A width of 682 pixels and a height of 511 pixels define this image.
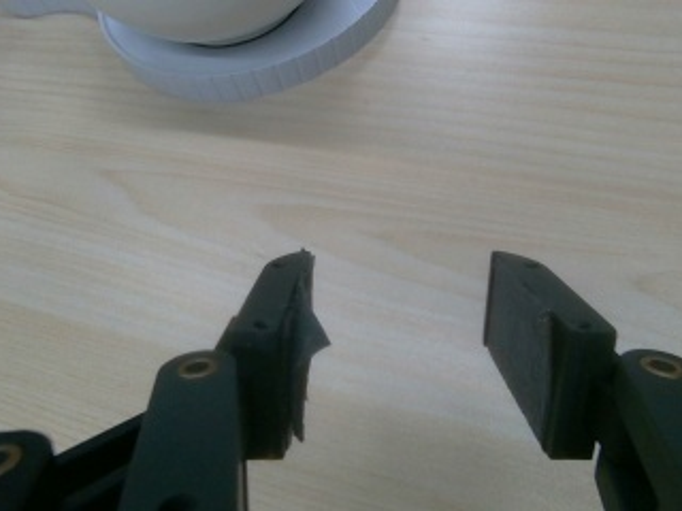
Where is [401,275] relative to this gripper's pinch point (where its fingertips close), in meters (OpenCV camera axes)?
(0.010, 0.001, 0.063)

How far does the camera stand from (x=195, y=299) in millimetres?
186

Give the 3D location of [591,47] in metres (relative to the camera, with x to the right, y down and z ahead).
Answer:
(0.116, -0.096, 0.209)

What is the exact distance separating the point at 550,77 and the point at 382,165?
8.8cm

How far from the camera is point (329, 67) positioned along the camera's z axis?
0.744 ft

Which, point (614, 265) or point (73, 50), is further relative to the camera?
point (73, 50)

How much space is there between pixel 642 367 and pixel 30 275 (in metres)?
0.227

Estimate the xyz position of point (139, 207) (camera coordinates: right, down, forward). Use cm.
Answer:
(-9.1, -2.2, 21.2)

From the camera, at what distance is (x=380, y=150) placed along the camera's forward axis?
203mm

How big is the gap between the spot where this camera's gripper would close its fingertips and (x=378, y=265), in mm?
67

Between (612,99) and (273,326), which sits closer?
(273,326)

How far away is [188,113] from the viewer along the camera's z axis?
23.3 centimetres

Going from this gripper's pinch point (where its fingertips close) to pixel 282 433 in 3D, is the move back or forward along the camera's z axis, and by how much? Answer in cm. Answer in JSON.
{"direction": "back", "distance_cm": 3.5}

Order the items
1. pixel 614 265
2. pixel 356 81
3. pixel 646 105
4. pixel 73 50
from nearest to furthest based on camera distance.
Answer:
1. pixel 614 265
2. pixel 646 105
3. pixel 356 81
4. pixel 73 50

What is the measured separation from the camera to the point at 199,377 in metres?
0.067

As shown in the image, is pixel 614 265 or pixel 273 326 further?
pixel 614 265

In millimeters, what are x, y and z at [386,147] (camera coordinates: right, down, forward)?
(20, -47, 203)

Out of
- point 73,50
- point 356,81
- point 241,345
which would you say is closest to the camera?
point 241,345

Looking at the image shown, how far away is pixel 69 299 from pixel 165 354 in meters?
0.054

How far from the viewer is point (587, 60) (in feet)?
0.676

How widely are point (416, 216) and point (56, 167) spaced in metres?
0.179

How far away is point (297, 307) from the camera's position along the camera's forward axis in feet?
0.294

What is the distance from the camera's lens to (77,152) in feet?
0.767

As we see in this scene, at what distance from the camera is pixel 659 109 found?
188 mm

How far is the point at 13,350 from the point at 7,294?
0.027m

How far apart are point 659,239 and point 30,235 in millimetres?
263

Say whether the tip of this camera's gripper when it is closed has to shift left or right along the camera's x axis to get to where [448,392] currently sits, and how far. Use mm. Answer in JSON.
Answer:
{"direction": "right", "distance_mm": 23}
